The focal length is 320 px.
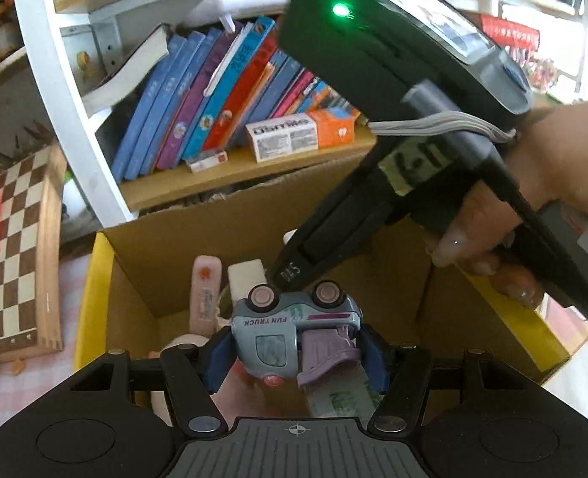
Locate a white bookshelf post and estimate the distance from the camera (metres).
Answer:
[65, 102], 0.257 metres

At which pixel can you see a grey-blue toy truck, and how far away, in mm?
(285, 331), 121 mm

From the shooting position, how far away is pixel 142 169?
0.425 m

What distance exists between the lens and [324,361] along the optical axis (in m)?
0.116

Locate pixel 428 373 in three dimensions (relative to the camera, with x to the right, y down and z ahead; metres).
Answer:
(0.038, 0.038, 0.078)

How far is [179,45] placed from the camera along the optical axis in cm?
33.9

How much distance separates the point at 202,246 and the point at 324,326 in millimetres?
157

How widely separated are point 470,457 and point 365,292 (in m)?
0.247

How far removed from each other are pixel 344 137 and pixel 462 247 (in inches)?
13.83

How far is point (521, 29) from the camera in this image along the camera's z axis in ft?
1.417

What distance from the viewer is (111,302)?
19.5 cm

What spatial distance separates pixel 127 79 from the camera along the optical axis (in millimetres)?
306

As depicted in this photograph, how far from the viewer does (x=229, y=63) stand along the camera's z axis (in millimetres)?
371

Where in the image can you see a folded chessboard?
[18, 259]

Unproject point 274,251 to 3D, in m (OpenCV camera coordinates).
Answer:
(-0.017, 0.011, 0.278)

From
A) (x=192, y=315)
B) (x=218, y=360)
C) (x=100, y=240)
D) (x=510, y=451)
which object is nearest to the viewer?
(x=510, y=451)

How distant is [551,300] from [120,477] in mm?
368

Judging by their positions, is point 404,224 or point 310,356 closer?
point 310,356

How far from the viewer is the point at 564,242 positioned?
82 millimetres

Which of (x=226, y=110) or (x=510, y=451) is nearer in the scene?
(x=510, y=451)
